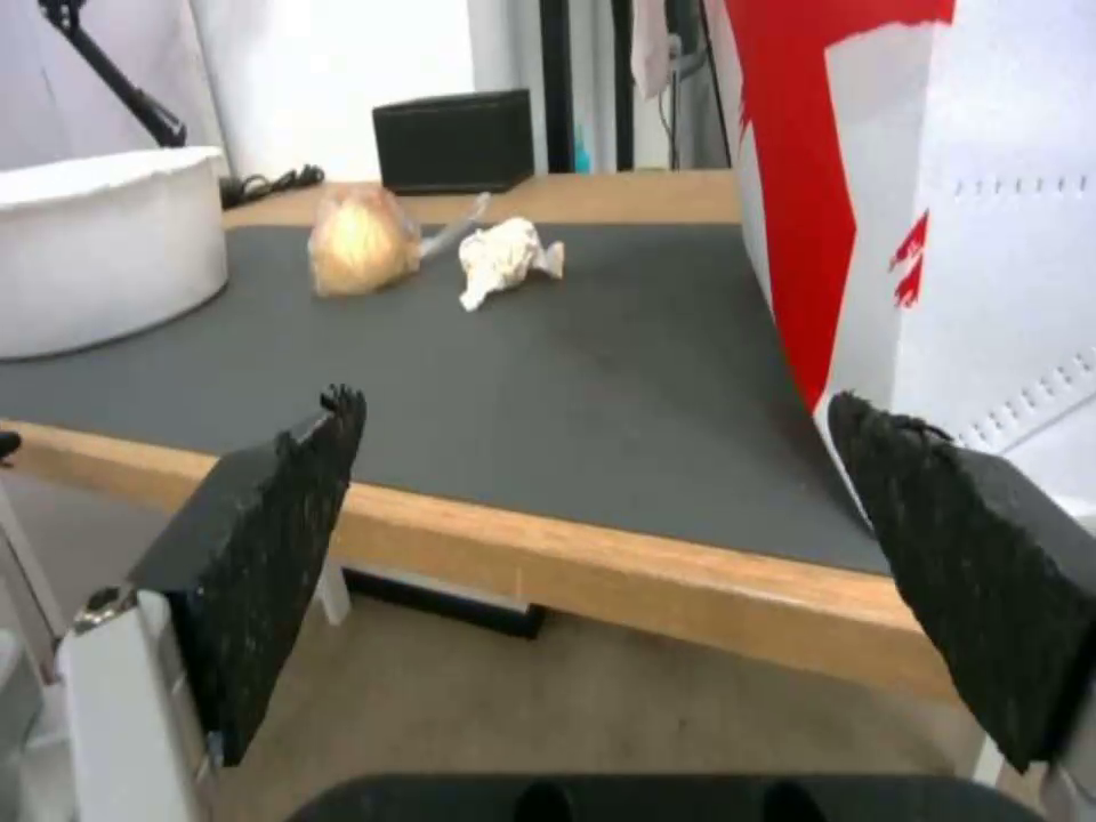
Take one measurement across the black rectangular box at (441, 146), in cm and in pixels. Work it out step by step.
Physical span ≈ 22.3 cm
Endpoints: (378, 152), (531, 138)
Apparent span = sqrt((531 - 378)^2 + (152 - 138)^2) = 154 px
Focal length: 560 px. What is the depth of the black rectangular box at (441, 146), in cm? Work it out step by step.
Distance from the camera = focal length * physical span / apparent span = 560 * 22.3 / 154 = 81.1 cm
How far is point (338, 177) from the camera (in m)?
1.002
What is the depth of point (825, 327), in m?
0.221
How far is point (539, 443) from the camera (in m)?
0.288
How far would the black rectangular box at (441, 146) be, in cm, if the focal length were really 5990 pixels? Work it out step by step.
Distance from the camera = focal length * physical span / apparent span = 5990 * 22.3 / 154 = 867.4 cm
